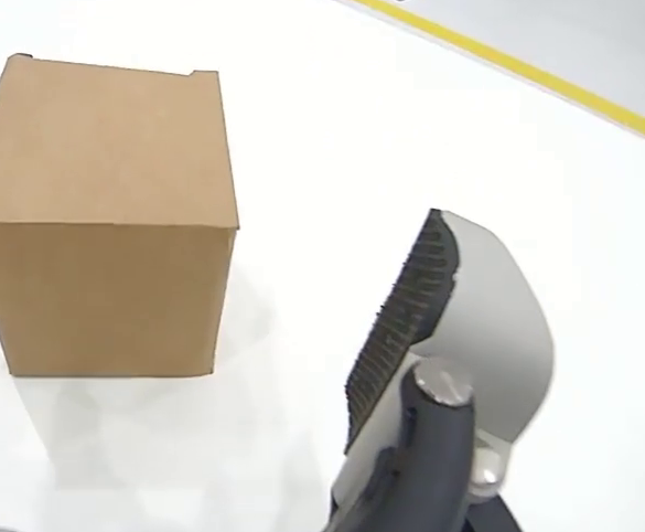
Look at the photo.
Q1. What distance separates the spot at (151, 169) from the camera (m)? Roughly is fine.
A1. 0.16 meters.

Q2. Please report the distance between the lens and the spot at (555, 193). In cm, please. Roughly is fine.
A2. 34 centimeters.

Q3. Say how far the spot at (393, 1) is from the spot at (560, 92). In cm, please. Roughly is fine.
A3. 75 centimeters.

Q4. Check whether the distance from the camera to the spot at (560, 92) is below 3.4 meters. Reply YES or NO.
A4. YES.

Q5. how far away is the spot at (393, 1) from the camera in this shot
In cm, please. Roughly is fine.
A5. 222 centimeters.

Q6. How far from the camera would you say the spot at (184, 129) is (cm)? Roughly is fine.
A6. 18 centimeters.

